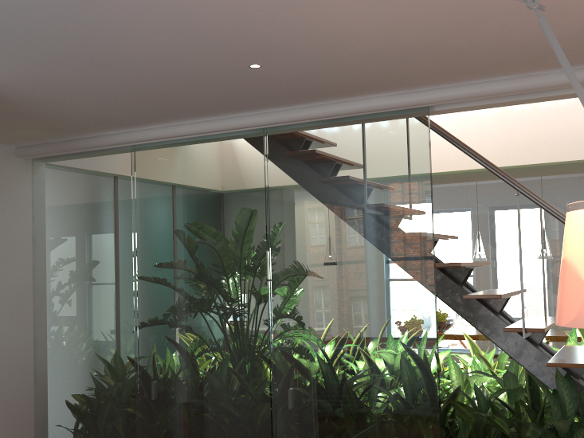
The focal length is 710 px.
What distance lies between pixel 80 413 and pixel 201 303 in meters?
1.17

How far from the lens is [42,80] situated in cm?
308

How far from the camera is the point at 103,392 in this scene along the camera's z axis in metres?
4.34

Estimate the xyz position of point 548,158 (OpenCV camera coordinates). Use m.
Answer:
(1.97, -0.46, 5.39)

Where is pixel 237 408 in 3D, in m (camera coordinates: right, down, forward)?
(-0.30, 1.04, 3.86)

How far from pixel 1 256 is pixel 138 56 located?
225 centimetres

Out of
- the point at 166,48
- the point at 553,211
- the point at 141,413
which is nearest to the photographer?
the point at 166,48

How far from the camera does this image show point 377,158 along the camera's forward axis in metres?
3.55

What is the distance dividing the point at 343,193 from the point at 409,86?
2.14ft

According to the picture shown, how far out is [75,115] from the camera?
12.3ft

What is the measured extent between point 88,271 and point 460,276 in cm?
226

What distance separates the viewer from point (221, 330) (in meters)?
3.93

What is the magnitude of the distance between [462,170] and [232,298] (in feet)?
8.56

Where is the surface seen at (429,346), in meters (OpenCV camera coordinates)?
(0.67, 0.62, 3.38)

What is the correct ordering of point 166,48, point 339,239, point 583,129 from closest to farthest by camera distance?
1. point 166,48
2. point 339,239
3. point 583,129

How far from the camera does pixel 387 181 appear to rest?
3.52 meters

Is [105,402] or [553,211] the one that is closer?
[553,211]

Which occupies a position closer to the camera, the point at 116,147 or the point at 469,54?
the point at 469,54

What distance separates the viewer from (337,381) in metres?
3.59

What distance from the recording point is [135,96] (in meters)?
3.39

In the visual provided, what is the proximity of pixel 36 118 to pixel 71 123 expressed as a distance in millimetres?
208

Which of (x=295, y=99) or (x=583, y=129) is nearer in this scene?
(x=295, y=99)

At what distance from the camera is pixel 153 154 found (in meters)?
4.21
